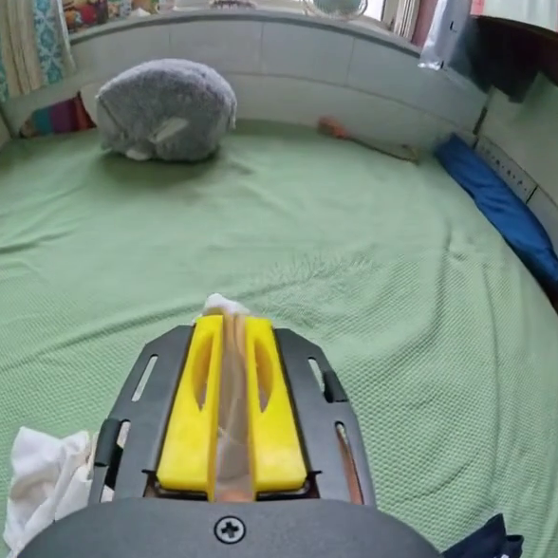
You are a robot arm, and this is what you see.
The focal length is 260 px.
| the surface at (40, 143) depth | 807 millimeters |
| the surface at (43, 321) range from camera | 311 millimeters |
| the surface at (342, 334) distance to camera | 381 millimeters |
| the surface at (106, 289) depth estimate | 372 millimeters |
